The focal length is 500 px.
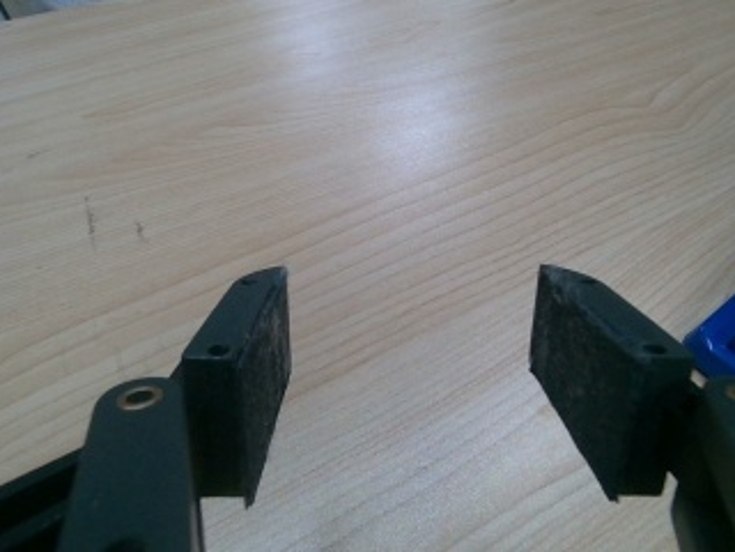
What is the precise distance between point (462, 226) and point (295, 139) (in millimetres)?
111

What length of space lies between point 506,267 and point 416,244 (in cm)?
4.0

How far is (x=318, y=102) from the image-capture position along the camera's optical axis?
0.994 ft

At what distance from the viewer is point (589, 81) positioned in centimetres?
31.3

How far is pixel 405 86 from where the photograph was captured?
31.3 cm

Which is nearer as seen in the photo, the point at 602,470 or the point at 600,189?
the point at 602,470

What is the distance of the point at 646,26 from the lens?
0.36 meters

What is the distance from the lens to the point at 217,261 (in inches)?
8.64

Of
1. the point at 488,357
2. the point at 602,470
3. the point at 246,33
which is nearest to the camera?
the point at 602,470

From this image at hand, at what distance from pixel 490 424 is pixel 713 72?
11.50 inches

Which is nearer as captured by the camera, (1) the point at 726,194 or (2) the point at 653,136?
(1) the point at 726,194

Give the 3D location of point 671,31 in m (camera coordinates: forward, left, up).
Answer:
(0.355, -0.216, 0.174)

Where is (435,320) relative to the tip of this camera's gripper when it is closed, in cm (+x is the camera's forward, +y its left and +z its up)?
(8.3, -1.8, -1.0)

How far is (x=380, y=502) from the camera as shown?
153mm

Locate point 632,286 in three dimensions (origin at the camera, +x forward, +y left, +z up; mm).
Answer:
(207, -110, -4)

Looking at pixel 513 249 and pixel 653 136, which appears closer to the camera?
pixel 513 249

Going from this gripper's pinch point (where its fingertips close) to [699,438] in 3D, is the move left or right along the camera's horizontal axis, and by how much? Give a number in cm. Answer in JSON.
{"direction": "right", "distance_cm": 3.6}

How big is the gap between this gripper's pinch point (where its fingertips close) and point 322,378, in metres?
0.08

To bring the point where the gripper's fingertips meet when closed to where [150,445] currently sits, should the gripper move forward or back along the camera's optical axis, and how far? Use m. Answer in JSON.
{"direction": "back", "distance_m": 0.055}

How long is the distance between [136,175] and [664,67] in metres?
0.33

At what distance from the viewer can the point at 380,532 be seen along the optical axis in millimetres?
148

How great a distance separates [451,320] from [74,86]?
294 mm

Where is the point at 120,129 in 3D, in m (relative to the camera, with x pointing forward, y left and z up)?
(0.289, 0.145, 0.085)

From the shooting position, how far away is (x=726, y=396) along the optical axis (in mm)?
66

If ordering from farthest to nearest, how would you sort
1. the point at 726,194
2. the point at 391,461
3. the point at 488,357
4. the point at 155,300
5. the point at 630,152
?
1. the point at 630,152
2. the point at 726,194
3. the point at 155,300
4. the point at 488,357
5. the point at 391,461

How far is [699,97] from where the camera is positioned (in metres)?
0.30
